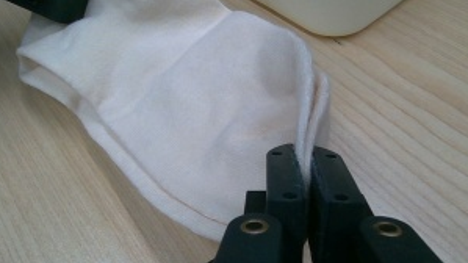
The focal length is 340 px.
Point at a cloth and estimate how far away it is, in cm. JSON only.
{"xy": [190, 83], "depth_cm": 15.3}
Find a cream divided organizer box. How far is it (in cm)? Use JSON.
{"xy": [332, 3], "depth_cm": 17.3}
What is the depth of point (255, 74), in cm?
14.5
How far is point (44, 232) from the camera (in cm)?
14.0
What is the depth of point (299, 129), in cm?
10.8
